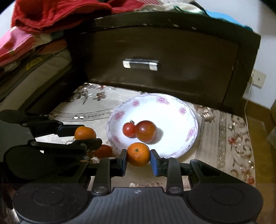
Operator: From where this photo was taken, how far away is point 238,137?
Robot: about 0.225 m
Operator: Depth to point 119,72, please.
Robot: about 0.347 m
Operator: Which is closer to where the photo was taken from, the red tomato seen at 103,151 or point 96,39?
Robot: the red tomato seen at 103,151
